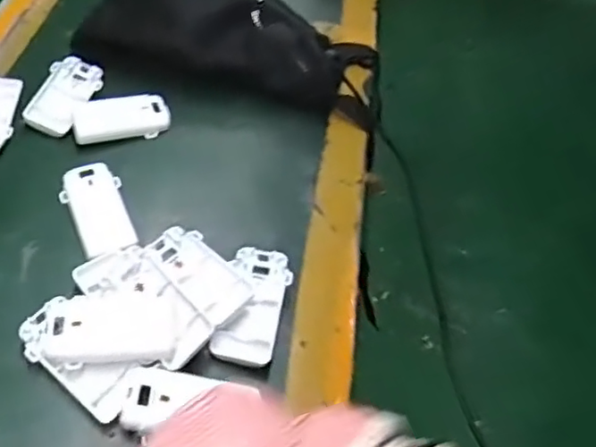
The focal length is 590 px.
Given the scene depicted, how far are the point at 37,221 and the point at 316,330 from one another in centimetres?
24.9

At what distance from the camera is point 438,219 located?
213.0 cm

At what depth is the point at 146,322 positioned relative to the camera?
431 mm

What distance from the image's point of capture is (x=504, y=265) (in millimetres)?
2113

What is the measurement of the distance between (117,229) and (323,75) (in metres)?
0.264

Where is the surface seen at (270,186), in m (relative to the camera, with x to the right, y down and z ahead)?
(-0.027, -0.035, 0.561)

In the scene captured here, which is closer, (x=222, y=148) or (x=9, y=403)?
(x=9, y=403)

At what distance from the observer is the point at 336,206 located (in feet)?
1.847

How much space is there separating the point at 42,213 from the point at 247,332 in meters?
0.203

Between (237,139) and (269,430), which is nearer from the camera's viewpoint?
(269,430)

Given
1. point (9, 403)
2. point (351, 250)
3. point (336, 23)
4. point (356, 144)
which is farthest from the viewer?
point (336, 23)

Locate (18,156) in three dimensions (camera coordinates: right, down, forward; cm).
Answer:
(-25.6, -6.1, 50.9)

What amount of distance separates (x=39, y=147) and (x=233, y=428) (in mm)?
365

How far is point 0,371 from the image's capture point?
398 mm

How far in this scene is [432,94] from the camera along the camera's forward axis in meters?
2.063

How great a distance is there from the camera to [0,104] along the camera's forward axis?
0.524 m

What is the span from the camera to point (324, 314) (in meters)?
0.498

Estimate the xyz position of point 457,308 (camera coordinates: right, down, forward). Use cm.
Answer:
(52.6, 28.2, 219.9)

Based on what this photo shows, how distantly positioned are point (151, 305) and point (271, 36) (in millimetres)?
303

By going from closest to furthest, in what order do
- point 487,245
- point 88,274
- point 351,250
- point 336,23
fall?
point 88,274 < point 351,250 < point 336,23 < point 487,245

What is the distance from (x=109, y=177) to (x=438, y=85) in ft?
5.639

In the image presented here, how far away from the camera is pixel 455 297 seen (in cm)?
222.9

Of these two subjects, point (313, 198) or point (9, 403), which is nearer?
point (9, 403)
